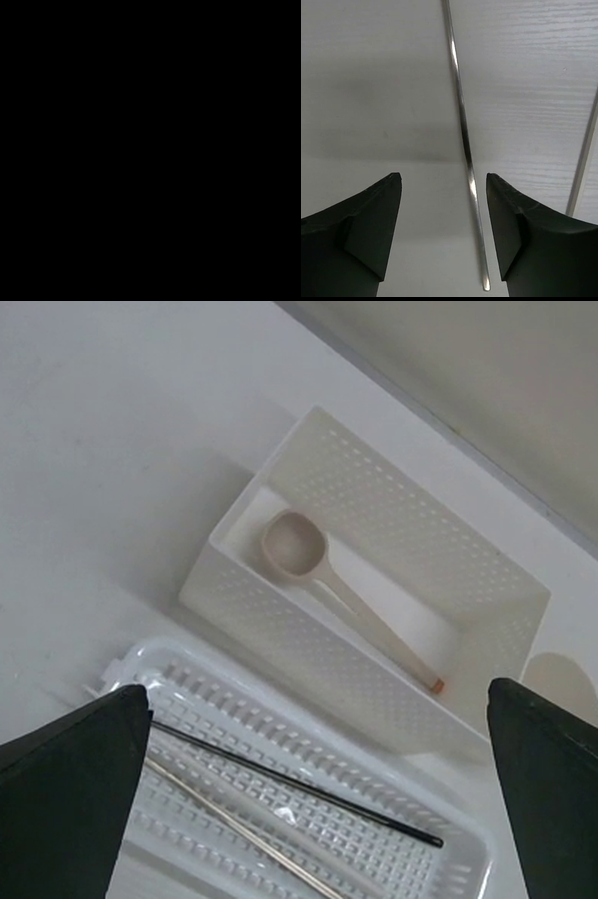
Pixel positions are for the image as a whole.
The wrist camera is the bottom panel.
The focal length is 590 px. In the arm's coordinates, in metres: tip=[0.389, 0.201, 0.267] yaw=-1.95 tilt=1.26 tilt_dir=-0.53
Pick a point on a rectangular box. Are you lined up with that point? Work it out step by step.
Rectangular box: pixel (307, 649)
Going straight down, the gripper lands at: (172, 777)
Offset right in the picture ~ 0.065 m
Offset up in the picture ~ 0.070 m
Picture right, in the arm's axes = (cos(yaw), sin(yaw)) = (cos(-1.95), sin(-1.95)) = (-0.370, -0.929)
Picture up, in the arm's axes = (-sin(yaw), cos(yaw)) = (0.929, -0.370)
Move = offset right * picture right + offset up * picture up = 0.065 * (-0.370, -0.929) + 0.070 * (0.929, -0.370) = (0.041, -0.086) m
Target = tip + move = (0.389, 0.201) + (0.041, -0.086) = (0.430, 0.115) m
Length of the move = sqrt(0.041**2 + (-0.086)**2) = 0.095 m
Lined up (within 0.02 m)? 0.095 >= 0.02, so no
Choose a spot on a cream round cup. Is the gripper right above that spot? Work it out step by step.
Cream round cup: pixel (558, 689)
Going straight down, the gripper lands at: (172, 777)
Offset right in the picture ~ 0.257 m
Offset up in the picture ~ 0.061 m
Picture right, in the arm's axes = (cos(yaw), sin(yaw)) = (cos(-1.95), sin(-1.95)) = (-0.370, -0.929)
Picture up, in the arm's axes = (-sin(yaw), cos(yaw)) = (0.929, -0.370)
Move = offset right * picture right + offset up * picture up = 0.257 * (-0.370, -0.929) + 0.061 * (0.929, -0.370) = (-0.038, -0.261) m
Target = tip + move = (0.389, 0.201) + (-0.038, -0.261) = (0.351, -0.060) m
Length of the move = sqrt((-0.038)**2 + (-0.261)**2) = 0.264 m
Lined up (within 0.02 m)? 0.264 >= 0.02, so no
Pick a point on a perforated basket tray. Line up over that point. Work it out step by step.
Perforated basket tray: pixel (158, 662)
Going straight down, the gripper lands at: (172, 777)
Offset right in the picture ~ -0.016 m
Offset up in the picture ~ 0.065 m
Picture right, in the arm's axes = (cos(yaw), sin(yaw)) = (cos(-1.95), sin(-1.95)) = (-0.370, -0.929)
Picture up, in the arm's axes = (-sin(yaw), cos(yaw)) = (0.929, -0.370)
Move = offset right * picture right + offset up * picture up = -0.016 * (-0.370, -0.929) + 0.065 * (0.929, -0.370) = (0.066, -0.009) m
Target = tip + move = (0.389, 0.201) + (0.066, -0.009) = (0.455, 0.192) m
Length of the move = sqrt(0.066**2 + (-0.009)**2) = 0.067 m
Lined up to begin with (within 0.02 m)? 0.067 >= 0.02, so no
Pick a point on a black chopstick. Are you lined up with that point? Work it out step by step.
Black chopstick: pixel (281, 777)
Going straight down, the gripper lands at: (172, 777)
Offset right in the picture ~ 0.068 m
Offset up in the picture ~ 0.001 m
Picture right, in the arm's axes = (cos(yaw), sin(yaw)) = (cos(-1.95), sin(-1.95)) = (-0.370, -0.929)
Picture up, in the arm's axes = (-sin(yaw), cos(yaw)) = (0.929, -0.370)
Move = offset right * picture right + offset up * picture up = 0.068 * (-0.370, -0.929) + 0.001 * (0.929, -0.370) = (-0.024, -0.064) m
Target = tip + move = (0.389, 0.201) + (-0.024, -0.064) = (0.365, 0.137) m
Length of the move = sqrt((-0.024)**2 + (-0.064)**2) = 0.068 m
Lined up (within 0.02 m)? 0.068 >= 0.02, so no
